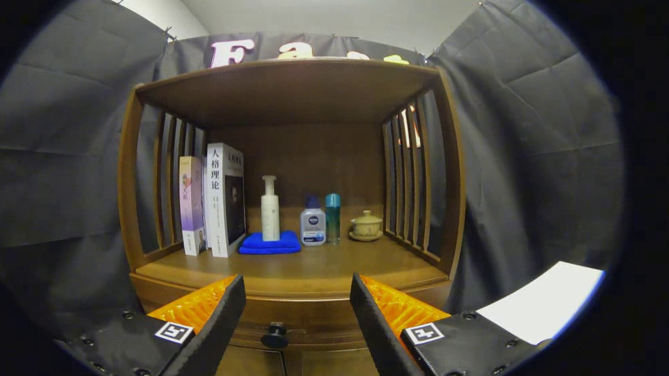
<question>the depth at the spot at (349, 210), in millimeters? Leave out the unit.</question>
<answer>628</answer>
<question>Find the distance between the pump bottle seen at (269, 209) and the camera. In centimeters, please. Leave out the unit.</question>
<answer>50.2</answer>
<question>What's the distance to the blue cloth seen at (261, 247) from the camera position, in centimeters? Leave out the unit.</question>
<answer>43.6</answer>
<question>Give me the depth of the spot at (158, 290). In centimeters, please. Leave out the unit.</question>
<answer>23.4</answer>
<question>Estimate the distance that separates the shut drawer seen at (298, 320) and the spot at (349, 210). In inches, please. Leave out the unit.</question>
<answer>15.9</answer>
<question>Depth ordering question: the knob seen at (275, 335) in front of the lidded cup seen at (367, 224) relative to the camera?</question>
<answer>yes</answer>
